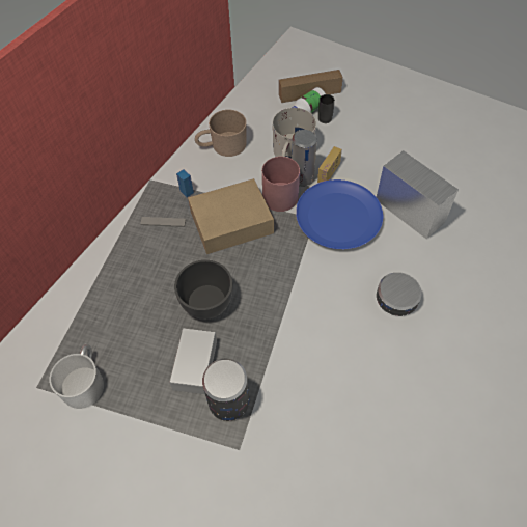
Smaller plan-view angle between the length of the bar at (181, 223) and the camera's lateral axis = 4 degrees
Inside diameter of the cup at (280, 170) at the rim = 3.1 inches
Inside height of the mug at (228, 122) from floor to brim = 2.7 inches
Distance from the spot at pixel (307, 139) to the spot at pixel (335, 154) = 4.6 inches
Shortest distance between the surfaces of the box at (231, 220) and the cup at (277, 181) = 0.4 inches
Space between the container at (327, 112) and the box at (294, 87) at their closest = 2.4 inches
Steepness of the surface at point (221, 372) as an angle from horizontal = 0 degrees
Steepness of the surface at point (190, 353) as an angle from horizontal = 0 degrees
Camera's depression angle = 58 degrees
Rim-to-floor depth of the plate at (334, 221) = 0.6 inches
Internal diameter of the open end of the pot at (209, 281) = 4.0 inches
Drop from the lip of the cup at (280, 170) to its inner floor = 3.3 inches
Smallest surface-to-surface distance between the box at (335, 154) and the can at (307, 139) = 0.4 inches
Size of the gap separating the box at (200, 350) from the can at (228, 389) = 0.3 inches
